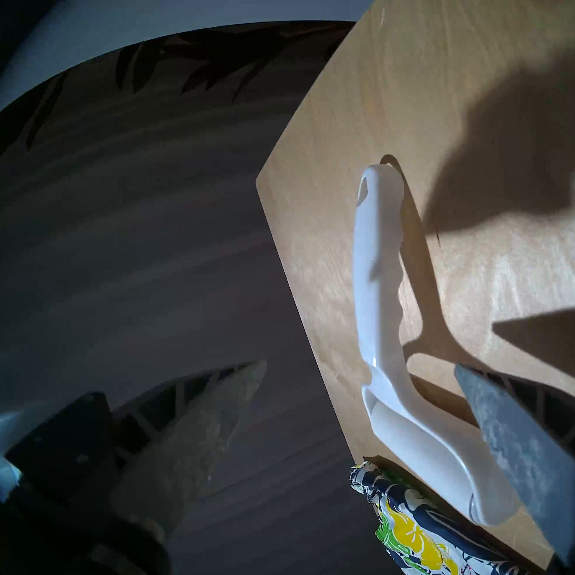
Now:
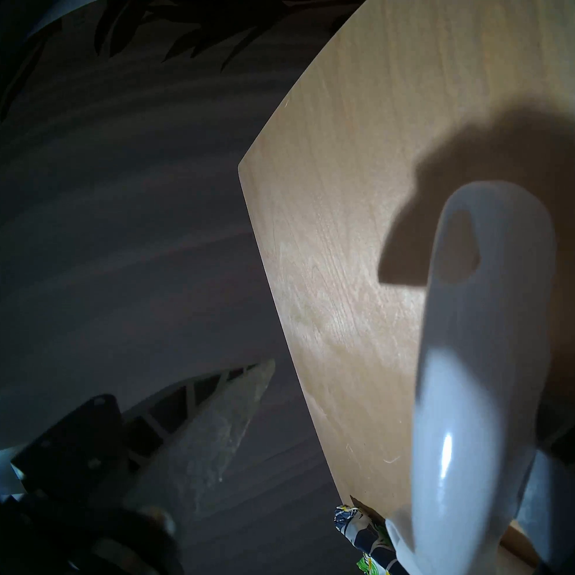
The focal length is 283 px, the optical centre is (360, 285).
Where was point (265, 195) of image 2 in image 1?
[279, 199]
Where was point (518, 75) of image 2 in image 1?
[381, 115]
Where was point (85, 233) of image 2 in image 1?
[120, 250]
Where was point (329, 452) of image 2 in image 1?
[344, 419]
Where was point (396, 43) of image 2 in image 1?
[339, 101]
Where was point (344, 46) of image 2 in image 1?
[317, 101]
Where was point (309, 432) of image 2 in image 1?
[331, 429]
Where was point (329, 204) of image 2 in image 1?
[320, 195]
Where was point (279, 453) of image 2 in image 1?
[303, 449]
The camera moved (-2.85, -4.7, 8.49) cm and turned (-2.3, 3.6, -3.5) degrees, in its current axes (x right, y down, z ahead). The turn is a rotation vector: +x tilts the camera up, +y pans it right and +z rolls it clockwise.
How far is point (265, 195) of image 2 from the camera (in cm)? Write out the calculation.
Same point in image 1: (279, 199)
Lens distortion: small
Without the rotation = (279, 199) rotated by (2.3, -3.6, 3.5) degrees = (264, 179)
Shift in y = 179 - 195 = -16 px
Pixels from centre = 179 - 285 = -106 px
Depth = (focal length × move down - pixels from centre × move ahead) / shift = (283 × (-4.7) - (-106) × 8.49) / (-16) = (-1330.1 - (-899.94)) / (-16) = -430.16 / (-16) = 26.9 cm
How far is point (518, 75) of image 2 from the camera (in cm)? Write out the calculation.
Same point in image 1: (381, 115)
Lens distortion: too large to triangulate
Estimated depth ≈ 5.7 cm
